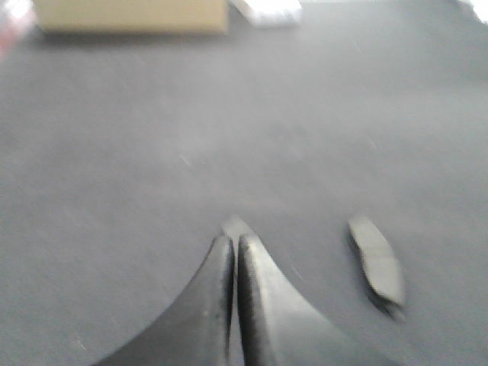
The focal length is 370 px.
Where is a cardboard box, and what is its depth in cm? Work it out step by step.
Position in the image: (58, 15)
Endpoints: (37, 16), (227, 16)
Apparent span = 227 − 37 = 190 px
True span ≈ 45.9 cm
Depth = focal length × true span ÷ apparent span = 370 × 45.9 ÷ 190 = 89.4 cm
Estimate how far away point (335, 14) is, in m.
1.130
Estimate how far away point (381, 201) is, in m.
0.463
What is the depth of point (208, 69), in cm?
78.6
